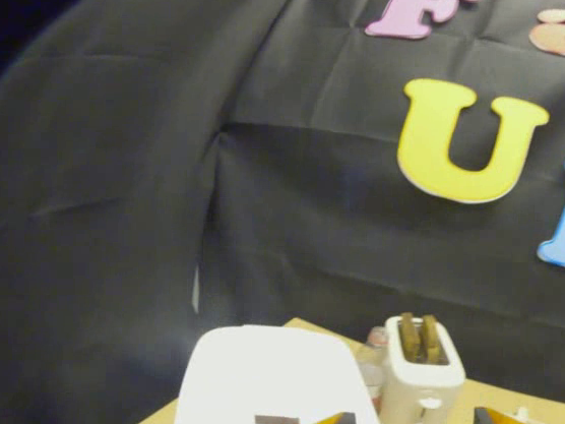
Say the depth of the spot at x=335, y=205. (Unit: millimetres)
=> It's about 844 millimetres away.
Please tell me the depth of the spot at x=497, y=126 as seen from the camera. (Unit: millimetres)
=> The spot at x=497, y=126 sits about 630 millimetres away.
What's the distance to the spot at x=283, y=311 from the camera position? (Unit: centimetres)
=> It's 94.4 centimetres away.
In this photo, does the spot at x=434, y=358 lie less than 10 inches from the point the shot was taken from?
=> no
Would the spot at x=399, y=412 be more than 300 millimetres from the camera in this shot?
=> yes
